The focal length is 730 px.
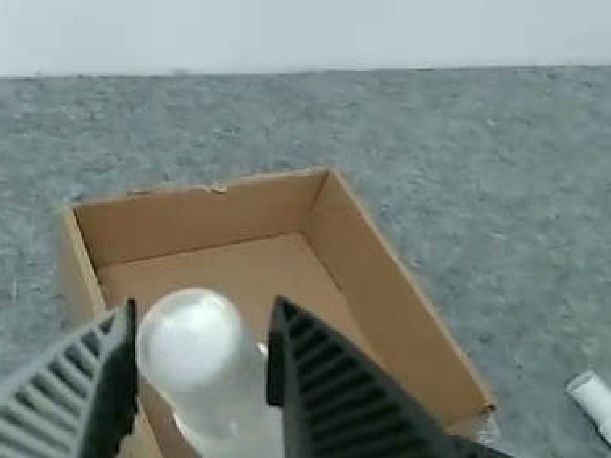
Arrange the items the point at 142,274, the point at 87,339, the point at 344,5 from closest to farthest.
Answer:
the point at 87,339 → the point at 142,274 → the point at 344,5

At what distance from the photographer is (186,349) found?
142mm

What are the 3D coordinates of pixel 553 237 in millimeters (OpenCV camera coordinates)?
(180, 6, 559)

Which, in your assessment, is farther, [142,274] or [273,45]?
[273,45]

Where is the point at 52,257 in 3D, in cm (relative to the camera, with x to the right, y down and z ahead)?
(-15.3, 1.7, 42.7)

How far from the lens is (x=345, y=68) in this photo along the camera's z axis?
2.141 ft

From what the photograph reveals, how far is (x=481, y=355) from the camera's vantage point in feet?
1.570

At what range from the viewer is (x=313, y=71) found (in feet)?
2.100

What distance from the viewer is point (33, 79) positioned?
0.516 m

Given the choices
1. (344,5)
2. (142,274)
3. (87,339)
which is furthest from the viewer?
(344,5)

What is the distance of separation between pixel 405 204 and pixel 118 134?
0.215m

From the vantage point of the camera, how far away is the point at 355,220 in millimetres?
454

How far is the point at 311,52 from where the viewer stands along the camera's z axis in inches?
24.73

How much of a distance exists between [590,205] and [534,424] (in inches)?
8.16

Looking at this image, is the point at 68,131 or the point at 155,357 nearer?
the point at 155,357

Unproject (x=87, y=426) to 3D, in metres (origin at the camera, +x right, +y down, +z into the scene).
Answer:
(-0.029, 0.026, 0.096)

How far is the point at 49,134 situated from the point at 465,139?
12.78 inches

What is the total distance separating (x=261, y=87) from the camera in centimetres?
58.3

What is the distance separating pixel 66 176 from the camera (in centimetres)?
46.9

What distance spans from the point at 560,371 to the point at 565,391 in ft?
0.044

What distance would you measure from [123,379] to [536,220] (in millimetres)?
494

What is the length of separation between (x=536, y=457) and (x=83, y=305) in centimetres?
27.6

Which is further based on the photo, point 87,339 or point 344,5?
point 344,5
